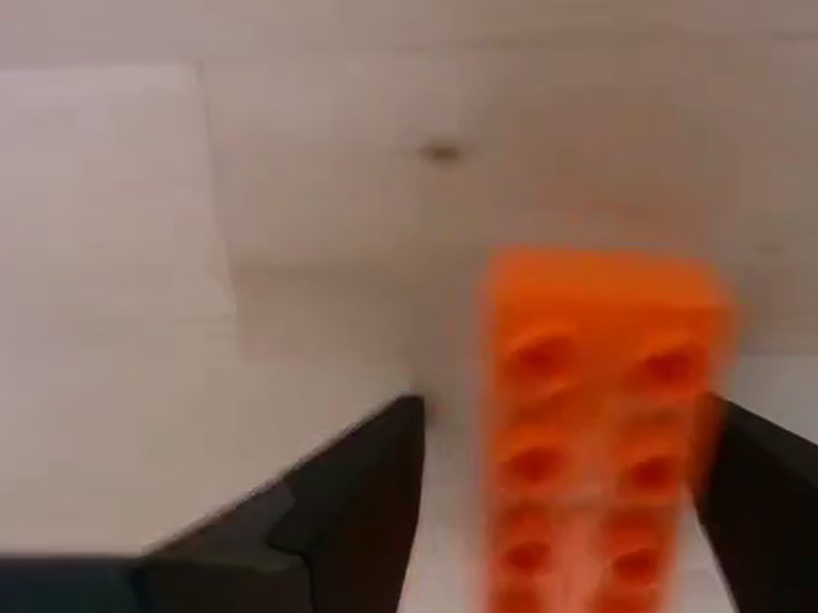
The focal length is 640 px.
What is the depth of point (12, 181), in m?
0.097
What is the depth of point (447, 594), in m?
0.127
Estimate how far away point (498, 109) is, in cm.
8.9
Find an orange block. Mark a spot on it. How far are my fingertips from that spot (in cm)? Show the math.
Where the fingertips would meet: pixel (552, 430), depth ≈ 11.0 cm
Orange block: pixel (600, 452), depth ≈ 8.6 cm
Forward = object depth - fingertip depth = 8.6 - 11.0 = -2.4 cm
Right of the fingertips ≈ 0.4 cm
Down from the fingertips ≈ -0.1 cm
Distance = √(forward² + right² + down²) = √((-2.4)² + 0.4² + (-0.1)²) = 2.4 cm
